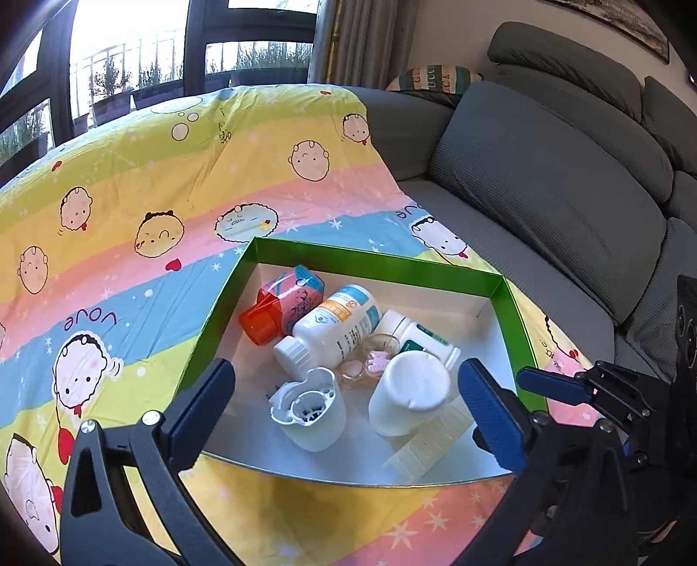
1. Distance of the spot at pixel (484, 423) from the lens?
3.3 inches
2. Please report the distance between the lens and the spot at pixel (165, 399).
7.5 inches
3. Ranking the spot at pixel (518, 93) and the spot at pixel (518, 415) by distance from the camera, which comes out farther?
the spot at pixel (518, 93)
4. What distance is the spot at pixel (335, 493) from the camera at?
6.4 inches
